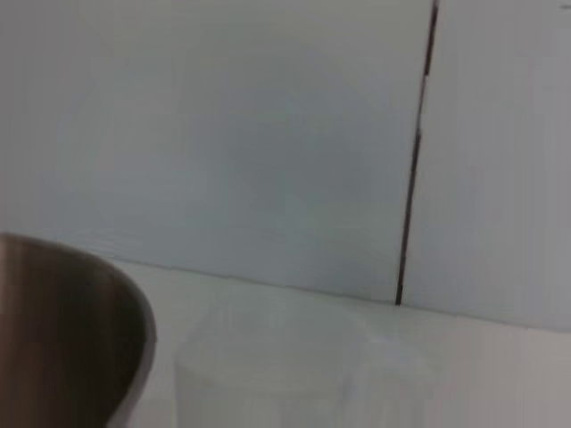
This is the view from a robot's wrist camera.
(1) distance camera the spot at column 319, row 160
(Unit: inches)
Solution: 15.6 in.
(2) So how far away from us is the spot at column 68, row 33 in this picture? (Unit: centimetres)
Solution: 43.0 cm.
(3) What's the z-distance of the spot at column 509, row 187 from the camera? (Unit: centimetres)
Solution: 36.6 cm.
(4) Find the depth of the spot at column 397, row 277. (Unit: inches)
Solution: 15.9 in.
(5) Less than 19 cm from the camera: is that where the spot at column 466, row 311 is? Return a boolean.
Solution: False
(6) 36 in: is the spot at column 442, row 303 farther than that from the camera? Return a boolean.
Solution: False
